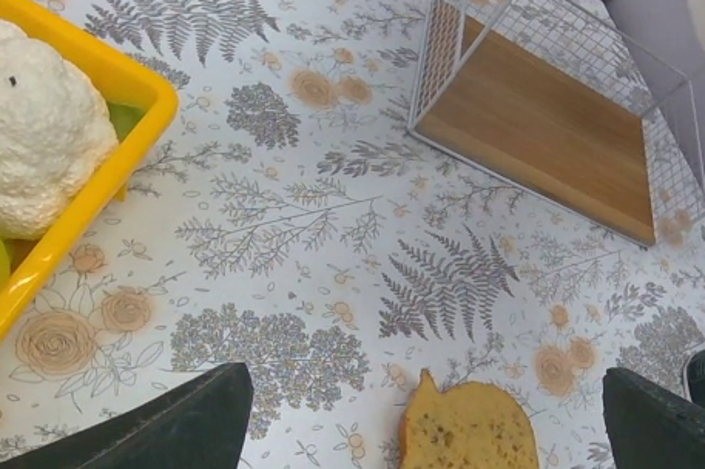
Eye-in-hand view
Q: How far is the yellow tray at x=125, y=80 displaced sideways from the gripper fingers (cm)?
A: 18 cm left to line up with the yellow tray at x=125, y=80.
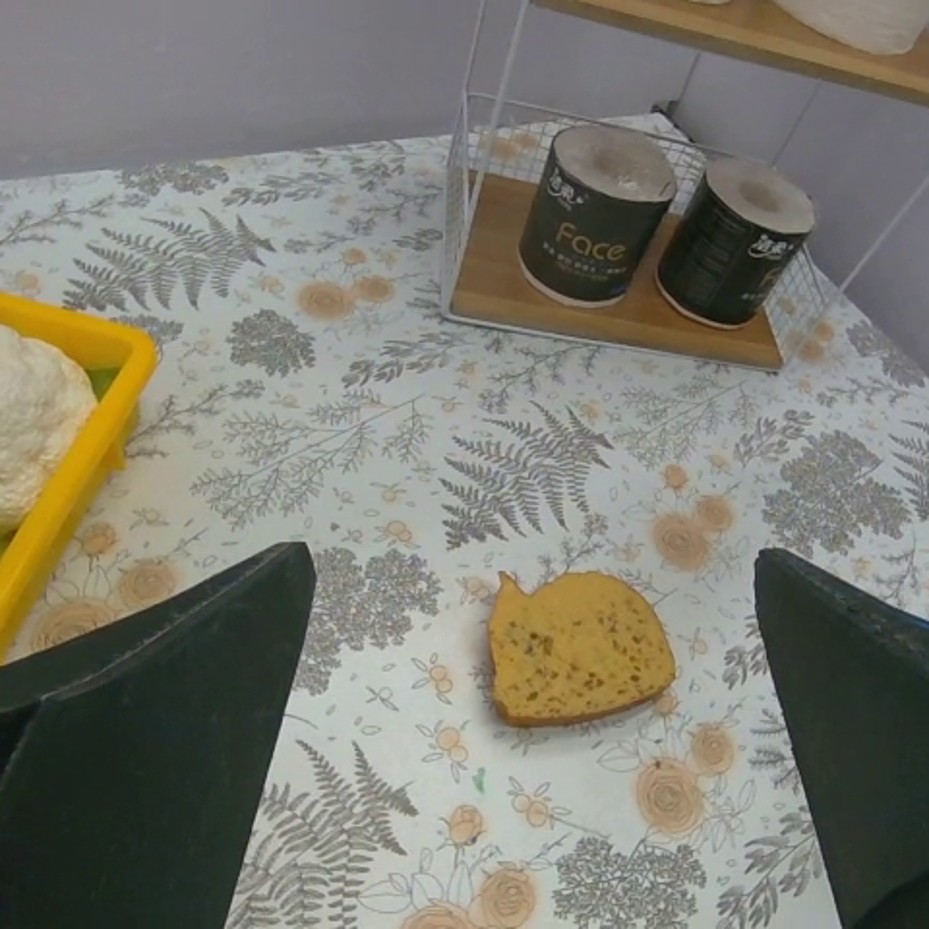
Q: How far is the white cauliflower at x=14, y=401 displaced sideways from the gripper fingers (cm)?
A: 25 cm left to line up with the white cauliflower at x=14, y=401.
